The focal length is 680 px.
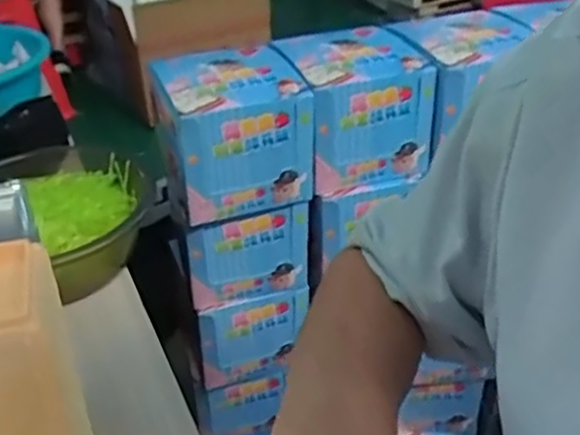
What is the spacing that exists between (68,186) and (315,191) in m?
0.276

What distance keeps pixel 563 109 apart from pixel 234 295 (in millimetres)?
605

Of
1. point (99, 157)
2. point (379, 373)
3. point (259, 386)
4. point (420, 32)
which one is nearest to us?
point (379, 373)

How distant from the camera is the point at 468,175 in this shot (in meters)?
0.325

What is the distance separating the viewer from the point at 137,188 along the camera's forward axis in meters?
0.751

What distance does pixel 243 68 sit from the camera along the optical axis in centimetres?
76.9

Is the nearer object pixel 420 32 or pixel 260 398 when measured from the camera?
pixel 420 32

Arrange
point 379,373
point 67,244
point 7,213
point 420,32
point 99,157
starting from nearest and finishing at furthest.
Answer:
point 379,373, point 7,213, point 67,244, point 99,157, point 420,32

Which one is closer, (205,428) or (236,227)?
(236,227)

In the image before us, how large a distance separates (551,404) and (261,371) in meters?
0.665

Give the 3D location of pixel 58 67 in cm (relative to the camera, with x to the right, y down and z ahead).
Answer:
(-89.3, -58.0, 260.8)

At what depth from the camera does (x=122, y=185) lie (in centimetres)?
72.8

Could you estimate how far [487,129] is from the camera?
1.011ft

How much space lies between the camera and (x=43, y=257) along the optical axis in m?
0.421

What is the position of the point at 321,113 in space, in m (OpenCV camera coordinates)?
(0.034, -0.113, 0.741)

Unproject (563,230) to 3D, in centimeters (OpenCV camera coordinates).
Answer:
(10.5, 0.5, 26.5)

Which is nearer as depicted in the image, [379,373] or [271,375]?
[379,373]

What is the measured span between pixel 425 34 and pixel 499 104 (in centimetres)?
56.4

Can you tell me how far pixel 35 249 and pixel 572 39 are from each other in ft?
1.037

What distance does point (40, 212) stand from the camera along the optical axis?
66.3cm

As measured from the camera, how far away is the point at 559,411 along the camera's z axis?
0.258 metres

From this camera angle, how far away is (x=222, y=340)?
2.801 feet

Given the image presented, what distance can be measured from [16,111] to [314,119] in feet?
1.269
